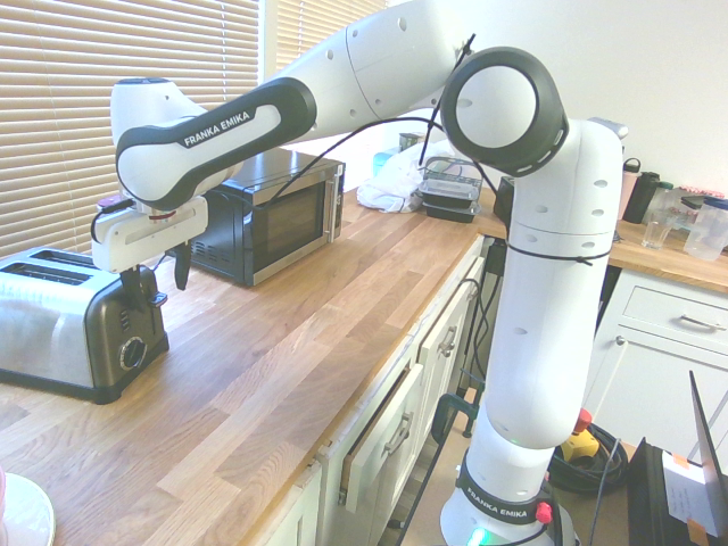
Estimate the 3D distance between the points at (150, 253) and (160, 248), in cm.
2.0
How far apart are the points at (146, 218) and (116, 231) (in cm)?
5.0
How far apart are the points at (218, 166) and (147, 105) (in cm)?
17.0
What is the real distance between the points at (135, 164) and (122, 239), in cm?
16.9
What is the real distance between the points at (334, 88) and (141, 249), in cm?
39.3
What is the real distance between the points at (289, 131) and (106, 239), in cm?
32.2
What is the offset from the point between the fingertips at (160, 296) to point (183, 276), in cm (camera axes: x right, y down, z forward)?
3.1, -3.3, 2.0
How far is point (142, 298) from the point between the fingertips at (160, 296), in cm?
5.4
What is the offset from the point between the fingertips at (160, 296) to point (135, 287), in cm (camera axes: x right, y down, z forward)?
-0.5, -1.8, -7.5
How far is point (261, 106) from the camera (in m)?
0.469
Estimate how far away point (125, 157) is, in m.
0.507
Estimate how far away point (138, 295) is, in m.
0.706
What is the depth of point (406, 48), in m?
0.445
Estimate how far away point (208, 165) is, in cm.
50.0
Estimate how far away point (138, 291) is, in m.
0.702
